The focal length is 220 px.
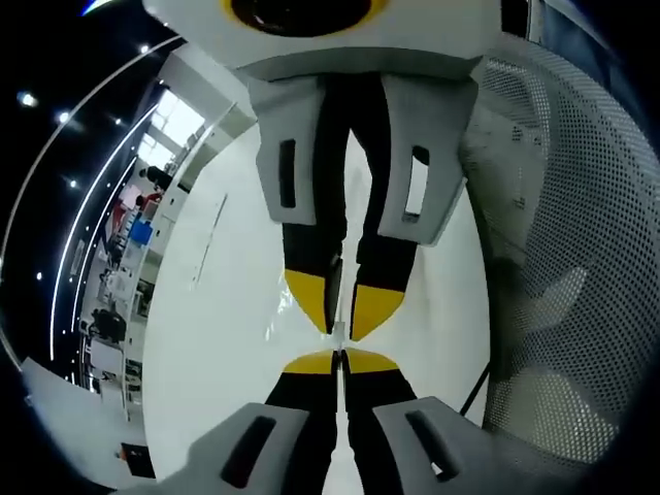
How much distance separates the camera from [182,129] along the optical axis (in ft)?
11.784

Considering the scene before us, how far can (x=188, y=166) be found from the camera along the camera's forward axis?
2312 mm

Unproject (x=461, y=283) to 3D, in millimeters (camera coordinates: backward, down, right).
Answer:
(-180, 32, 119)

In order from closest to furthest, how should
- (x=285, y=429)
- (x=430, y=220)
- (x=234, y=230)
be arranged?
(x=285, y=429)
(x=430, y=220)
(x=234, y=230)

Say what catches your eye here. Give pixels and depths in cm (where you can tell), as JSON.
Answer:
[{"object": "white table", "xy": [227, 309], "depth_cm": 35.6}, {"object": "thin dark rod", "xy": [475, 388], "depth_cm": 13.1}, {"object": "clear zip bag", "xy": [335, 333]}]

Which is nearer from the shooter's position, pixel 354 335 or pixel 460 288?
pixel 354 335

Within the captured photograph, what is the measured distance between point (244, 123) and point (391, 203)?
160.85 inches

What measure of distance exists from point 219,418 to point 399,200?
43.8cm

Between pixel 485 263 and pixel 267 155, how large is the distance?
202mm

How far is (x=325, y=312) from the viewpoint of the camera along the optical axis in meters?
0.120

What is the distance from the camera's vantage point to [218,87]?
2.751m

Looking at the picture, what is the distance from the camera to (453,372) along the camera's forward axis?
0.491 feet

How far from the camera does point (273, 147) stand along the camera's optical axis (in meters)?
0.080

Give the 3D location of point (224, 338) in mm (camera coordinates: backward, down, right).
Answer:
(-330, 161, -199)

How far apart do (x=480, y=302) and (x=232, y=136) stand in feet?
12.551

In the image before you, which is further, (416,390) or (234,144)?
(234,144)

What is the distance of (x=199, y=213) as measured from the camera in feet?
2.305

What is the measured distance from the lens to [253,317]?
1.018ft
